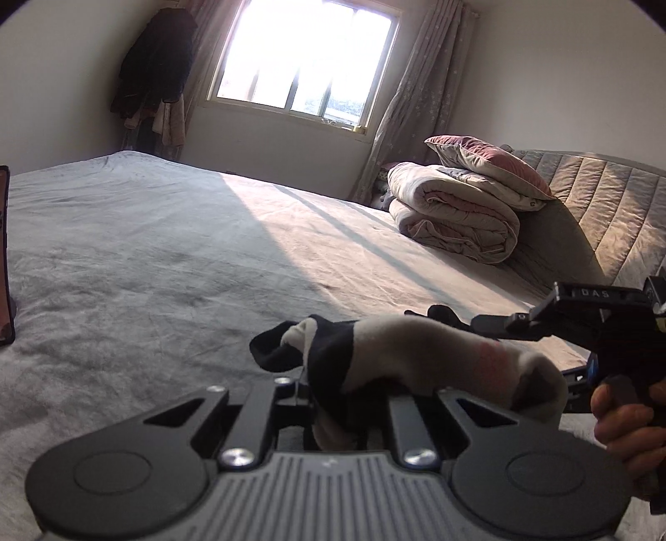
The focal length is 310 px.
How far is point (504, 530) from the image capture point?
0.037m

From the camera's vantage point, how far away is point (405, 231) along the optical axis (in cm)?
113.9

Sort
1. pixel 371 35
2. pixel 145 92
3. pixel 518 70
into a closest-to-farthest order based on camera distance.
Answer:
pixel 518 70 < pixel 145 92 < pixel 371 35

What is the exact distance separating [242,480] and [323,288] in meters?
0.431

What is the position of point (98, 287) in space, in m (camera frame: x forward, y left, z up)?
(0.293, 0.270, 0.007)

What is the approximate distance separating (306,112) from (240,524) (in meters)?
2.810

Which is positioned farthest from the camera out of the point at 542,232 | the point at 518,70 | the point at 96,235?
the point at 518,70

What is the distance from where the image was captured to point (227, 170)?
2.334m

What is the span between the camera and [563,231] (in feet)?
3.151

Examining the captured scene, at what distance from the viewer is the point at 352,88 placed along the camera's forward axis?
228.9cm

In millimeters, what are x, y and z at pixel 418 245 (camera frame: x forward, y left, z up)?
(1040, -312, 165)

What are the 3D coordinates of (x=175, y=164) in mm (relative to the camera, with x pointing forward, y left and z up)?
(1341, 768, 647)

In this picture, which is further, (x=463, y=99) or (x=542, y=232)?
(x=463, y=99)

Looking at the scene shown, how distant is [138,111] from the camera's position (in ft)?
5.537

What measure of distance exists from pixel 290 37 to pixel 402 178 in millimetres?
1980

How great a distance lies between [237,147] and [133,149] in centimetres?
89.1

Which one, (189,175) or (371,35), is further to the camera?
(371,35)

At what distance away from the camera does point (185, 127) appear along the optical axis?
207.8 cm

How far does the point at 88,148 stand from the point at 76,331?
224.6 centimetres

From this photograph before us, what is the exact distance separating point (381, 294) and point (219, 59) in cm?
258.0

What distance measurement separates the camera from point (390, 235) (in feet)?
3.456

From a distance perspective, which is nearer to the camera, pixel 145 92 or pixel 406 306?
pixel 406 306

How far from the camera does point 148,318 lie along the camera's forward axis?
0.921 feet
